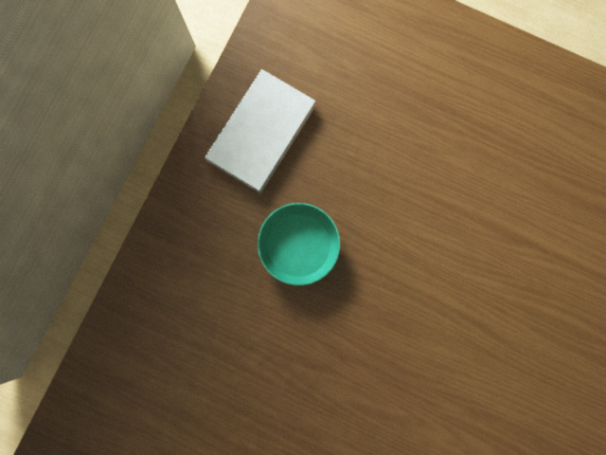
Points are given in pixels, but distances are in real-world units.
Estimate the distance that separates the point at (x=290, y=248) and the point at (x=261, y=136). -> 15 cm
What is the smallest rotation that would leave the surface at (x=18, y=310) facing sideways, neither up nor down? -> 0°
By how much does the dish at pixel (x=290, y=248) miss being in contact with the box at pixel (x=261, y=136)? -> 4 cm
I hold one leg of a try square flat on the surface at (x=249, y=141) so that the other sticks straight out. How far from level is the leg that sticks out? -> 90°
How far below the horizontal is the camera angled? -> 84°
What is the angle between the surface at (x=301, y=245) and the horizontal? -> 0°
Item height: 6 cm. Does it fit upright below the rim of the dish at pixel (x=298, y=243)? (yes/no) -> no
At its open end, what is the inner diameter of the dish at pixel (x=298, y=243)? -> 10 cm
